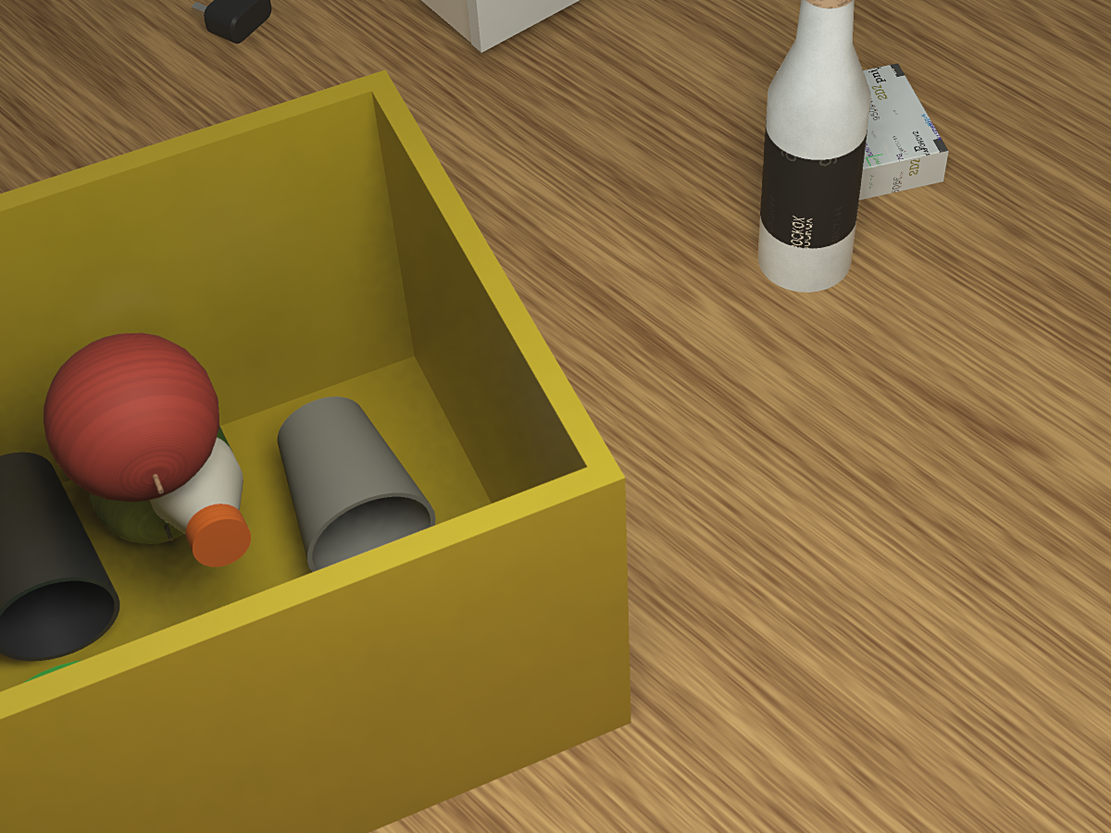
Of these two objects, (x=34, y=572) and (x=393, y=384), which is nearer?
(x=34, y=572)

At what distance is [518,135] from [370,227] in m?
0.25

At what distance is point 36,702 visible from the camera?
749mm

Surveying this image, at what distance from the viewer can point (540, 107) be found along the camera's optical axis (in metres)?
1.28

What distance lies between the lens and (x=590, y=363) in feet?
3.72

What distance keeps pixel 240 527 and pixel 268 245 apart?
0.18 m

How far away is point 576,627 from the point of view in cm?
88.3

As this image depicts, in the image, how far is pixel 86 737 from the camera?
2.556ft

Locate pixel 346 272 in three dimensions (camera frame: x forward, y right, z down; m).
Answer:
(1.062, -0.121, -0.083)

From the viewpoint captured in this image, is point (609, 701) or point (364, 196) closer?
point (609, 701)

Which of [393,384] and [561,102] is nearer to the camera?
[393,384]

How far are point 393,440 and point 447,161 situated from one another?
24.2cm

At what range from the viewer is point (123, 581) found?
3.430 ft

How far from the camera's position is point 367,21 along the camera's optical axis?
134.6 cm

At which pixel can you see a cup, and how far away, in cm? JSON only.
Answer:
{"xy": [44, 558], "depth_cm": 97.5}

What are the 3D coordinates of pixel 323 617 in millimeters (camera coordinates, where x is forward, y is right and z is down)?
(788, -99, 86)

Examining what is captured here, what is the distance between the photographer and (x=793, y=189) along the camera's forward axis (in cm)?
109.6

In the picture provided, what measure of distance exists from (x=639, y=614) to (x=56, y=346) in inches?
13.92
